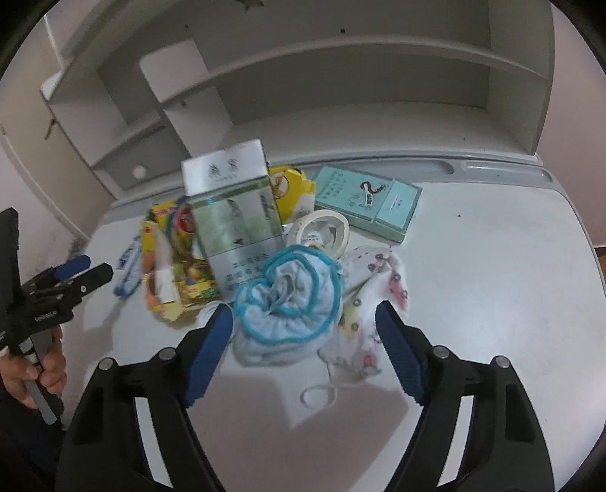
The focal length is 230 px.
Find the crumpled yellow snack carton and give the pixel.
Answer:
(171,265)

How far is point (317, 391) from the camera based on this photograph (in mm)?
127

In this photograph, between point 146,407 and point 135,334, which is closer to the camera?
point 146,407

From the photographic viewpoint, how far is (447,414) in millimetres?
42

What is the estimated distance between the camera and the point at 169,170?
1.075 ft

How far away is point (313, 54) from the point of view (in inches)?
6.38

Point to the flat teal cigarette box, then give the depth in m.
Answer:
(371,204), 0.180 m

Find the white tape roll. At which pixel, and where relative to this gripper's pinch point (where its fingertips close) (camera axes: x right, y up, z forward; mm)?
(322, 229), offset (13, 50, 46)

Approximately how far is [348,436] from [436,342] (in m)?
0.082

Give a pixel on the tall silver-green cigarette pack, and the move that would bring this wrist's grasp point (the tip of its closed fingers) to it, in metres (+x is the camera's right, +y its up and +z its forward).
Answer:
[231, 212], offset (-0.047, 0.059, 0.013)

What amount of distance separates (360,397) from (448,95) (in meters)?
0.429

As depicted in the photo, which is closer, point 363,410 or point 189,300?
point 363,410

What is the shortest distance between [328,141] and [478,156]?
7.40 inches

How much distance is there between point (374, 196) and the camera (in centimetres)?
18.3

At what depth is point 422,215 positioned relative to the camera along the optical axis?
7.03 inches

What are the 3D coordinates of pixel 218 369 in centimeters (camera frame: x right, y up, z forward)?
(-6.3, -9.0, 14.9)

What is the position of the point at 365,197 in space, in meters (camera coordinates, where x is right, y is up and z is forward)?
(0.051, 0.042, 0.186)

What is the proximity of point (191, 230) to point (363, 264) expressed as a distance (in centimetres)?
13.0

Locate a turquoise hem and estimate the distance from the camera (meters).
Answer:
[288, 303], 0.125 meters

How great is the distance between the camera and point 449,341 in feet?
0.400

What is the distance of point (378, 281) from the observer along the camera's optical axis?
151 millimetres

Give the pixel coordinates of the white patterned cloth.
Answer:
[375,303]

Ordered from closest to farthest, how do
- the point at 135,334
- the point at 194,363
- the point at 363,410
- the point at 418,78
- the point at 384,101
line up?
the point at 194,363
the point at 363,410
the point at 135,334
the point at 418,78
the point at 384,101
